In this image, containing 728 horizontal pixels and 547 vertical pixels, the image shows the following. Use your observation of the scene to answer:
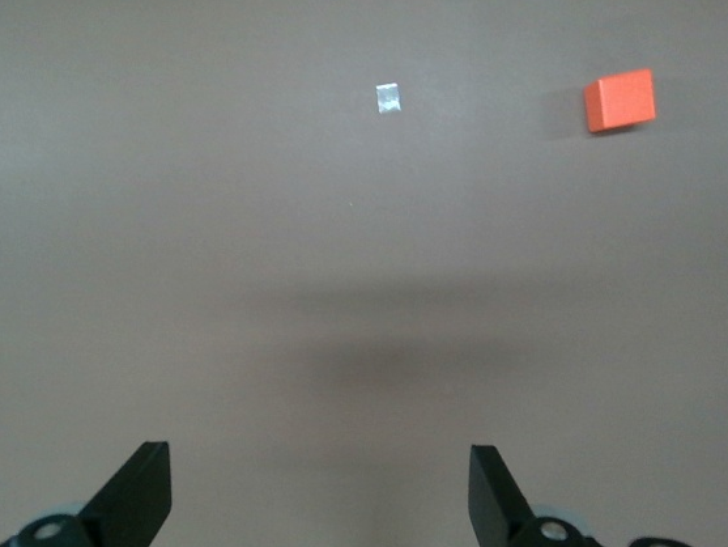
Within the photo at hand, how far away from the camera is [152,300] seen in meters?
0.65

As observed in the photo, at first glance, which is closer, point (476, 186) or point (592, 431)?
point (476, 186)

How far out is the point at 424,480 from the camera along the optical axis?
64.8cm

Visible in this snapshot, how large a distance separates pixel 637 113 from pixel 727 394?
342 millimetres

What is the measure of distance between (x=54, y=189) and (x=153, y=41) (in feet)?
0.75

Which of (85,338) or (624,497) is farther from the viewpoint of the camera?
(85,338)

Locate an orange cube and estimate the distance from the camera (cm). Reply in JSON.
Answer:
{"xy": [621, 100], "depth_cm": 49.9}

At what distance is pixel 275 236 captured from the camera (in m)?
0.61

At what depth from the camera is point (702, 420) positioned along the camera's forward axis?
59.5 cm

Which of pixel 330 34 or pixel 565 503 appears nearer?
pixel 330 34

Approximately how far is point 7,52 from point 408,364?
62.6 cm

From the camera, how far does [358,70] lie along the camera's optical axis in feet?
1.85

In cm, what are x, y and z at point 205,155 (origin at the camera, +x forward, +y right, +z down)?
(60.3, -19.1, -14.3)

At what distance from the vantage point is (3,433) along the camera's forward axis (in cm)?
70.9

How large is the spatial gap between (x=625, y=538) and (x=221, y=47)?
2.513 feet

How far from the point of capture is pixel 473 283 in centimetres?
59.5

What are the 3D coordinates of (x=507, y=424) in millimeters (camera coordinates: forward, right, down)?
(622, 175, 184)

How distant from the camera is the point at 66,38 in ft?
1.95
